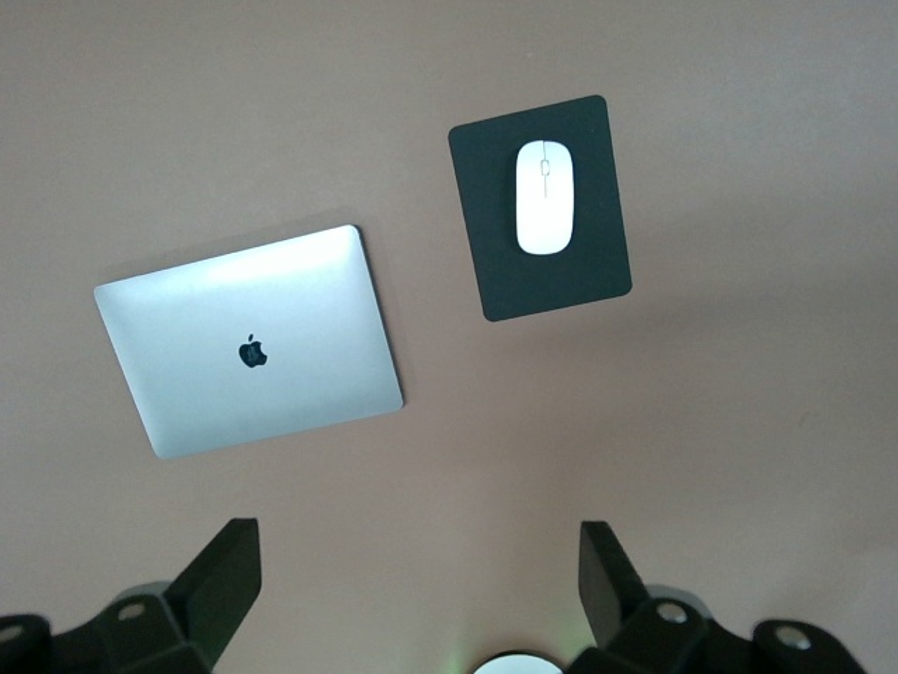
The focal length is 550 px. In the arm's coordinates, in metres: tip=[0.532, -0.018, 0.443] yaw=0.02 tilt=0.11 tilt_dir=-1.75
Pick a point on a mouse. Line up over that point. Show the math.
Mouse: pixel (543, 195)
Spot straight below the gripper: (452, 319)
Error right in the picture ~ 0.095 m
Error up in the picture ~ 0.128 m
Picture right, in the arm's axes = (cos(yaw), sin(yaw)) = (cos(0.02), sin(0.02)) = (1.000, 0.020)
Picture up, in the arm's axes = (-sin(yaw), cos(yaw)) = (-0.020, 1.000)
Move = error right * picture right + error up * picture up = 0.095 * (1.000, 0.020) + 0.128 * (-0.020, 1.000) = (0.092, 0.130) m
New position = tip + move = (0.532, -0.018) + (0.092, 0.130) = (0.624, 0.112) m
Distance to move = sqrt(0.092**2 + 0.130**2) = 0.159 m
Lined up already (within 0.02 m)? 0.159 >= 0.02, so no
